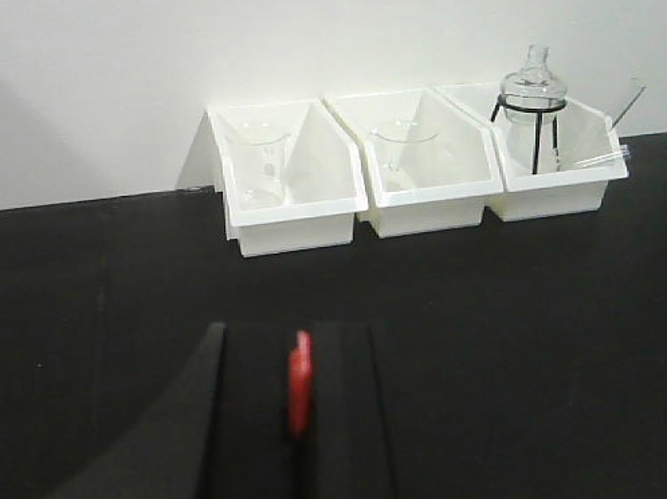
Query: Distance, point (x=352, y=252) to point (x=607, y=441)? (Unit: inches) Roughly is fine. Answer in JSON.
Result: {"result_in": 13}
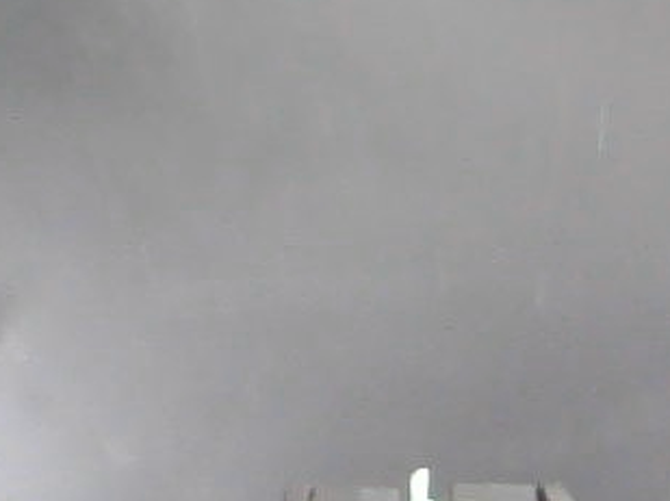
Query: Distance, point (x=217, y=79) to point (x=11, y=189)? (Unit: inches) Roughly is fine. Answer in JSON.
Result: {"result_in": 4}
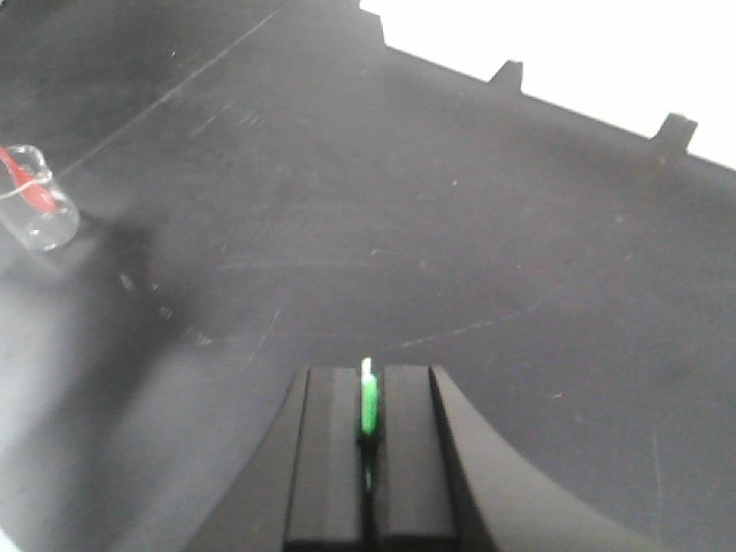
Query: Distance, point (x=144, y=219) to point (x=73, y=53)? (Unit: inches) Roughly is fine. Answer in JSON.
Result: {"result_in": 12}
